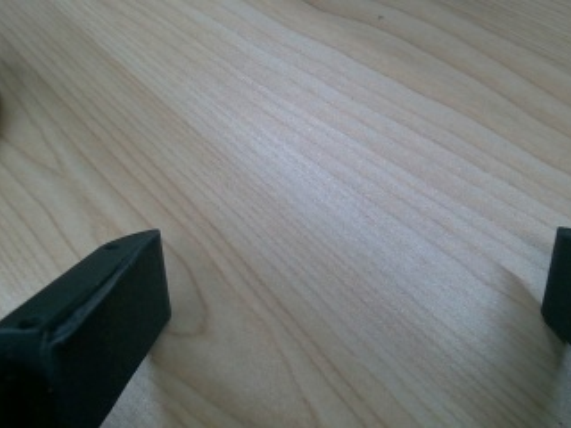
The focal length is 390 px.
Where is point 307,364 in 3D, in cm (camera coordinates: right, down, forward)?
(0.6, 3.7, 9.6)

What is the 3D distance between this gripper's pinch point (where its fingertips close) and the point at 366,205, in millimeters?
12

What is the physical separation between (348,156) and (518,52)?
8.3 centimetres

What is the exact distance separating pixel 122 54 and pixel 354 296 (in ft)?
0.413

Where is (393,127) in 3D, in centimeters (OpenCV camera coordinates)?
(3.6, -2.9, 12.8)

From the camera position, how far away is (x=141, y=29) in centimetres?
15.9

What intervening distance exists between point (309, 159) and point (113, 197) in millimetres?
61

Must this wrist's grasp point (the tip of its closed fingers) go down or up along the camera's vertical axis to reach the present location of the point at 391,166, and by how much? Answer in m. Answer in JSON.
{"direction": "up", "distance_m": 0.021}

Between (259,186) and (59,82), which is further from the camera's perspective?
(59,82)

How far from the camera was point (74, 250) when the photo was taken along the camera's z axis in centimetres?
11.5

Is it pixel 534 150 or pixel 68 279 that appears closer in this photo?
pixel 68 279

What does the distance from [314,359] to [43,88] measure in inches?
5.29

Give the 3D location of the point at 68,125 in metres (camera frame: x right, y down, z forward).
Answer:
(-0.073, -0.030, 0.137)

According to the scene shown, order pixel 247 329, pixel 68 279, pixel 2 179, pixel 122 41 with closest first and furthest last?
1. pixel 68 279
2. pixel 247 329
3. pixel 2 179
4. pixel 122 41

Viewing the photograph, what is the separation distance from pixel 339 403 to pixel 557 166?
9.9 cm

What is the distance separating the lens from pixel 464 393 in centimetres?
9.0

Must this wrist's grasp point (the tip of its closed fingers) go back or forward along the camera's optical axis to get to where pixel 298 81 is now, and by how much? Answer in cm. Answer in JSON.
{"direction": "forward", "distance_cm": 2.9}

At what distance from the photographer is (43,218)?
12.1 centimetres

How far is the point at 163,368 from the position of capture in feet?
0.322

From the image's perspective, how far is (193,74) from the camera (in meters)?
0.145

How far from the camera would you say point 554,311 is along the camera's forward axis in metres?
0.087

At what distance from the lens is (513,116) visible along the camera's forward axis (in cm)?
12.7

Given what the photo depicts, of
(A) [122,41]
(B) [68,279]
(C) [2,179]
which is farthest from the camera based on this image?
(A) [122,41]

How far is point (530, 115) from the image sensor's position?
0.417ft

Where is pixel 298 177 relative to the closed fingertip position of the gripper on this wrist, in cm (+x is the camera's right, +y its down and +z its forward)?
(-1.4, -1.8, 1.0)

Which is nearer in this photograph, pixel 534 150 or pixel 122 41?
pixel 534 150

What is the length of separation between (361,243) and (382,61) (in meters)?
0.075
